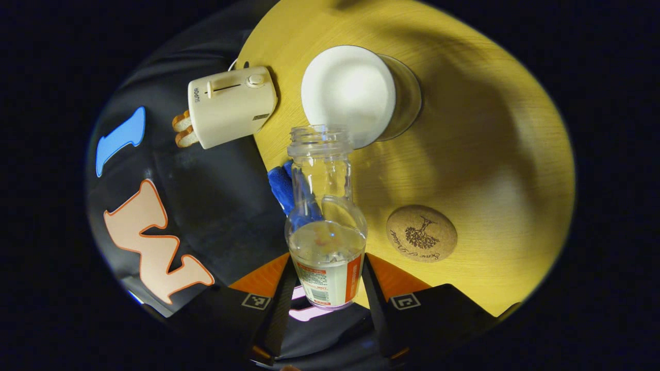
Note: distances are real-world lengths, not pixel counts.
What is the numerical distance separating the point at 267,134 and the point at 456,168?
36.7cm

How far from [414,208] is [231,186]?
450 millimetres

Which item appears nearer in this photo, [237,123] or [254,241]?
[237,123]

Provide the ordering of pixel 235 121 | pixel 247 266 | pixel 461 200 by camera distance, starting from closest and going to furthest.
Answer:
pixel 461 200 < pixel 235 121 < pixel 247 266

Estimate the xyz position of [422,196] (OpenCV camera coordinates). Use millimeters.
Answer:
(95, 10, 151)

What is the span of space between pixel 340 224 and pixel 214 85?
295 mm

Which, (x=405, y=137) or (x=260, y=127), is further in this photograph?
(x=260, y=127)

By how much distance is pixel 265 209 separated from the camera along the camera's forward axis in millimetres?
472

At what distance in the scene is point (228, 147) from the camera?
39.7 centimetres

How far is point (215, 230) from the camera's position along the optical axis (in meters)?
0.363

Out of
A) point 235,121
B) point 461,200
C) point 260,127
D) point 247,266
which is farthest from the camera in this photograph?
point 247,266

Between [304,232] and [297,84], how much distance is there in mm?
247

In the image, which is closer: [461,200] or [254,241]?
[461,200]

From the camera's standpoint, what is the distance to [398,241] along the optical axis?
7.65 inches

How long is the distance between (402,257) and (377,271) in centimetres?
14.5

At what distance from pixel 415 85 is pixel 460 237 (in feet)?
0.578

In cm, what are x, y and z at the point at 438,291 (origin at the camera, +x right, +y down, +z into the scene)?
(5.9, 6.4, 5.8)

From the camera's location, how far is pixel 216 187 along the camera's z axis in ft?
1.248

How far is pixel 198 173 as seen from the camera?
345 mm

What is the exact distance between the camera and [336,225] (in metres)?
0.097

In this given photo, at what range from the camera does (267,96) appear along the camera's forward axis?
233 millimetres

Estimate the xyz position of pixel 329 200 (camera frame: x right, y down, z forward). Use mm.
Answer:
(-1, 8, 96)

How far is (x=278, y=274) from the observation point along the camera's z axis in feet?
0.317
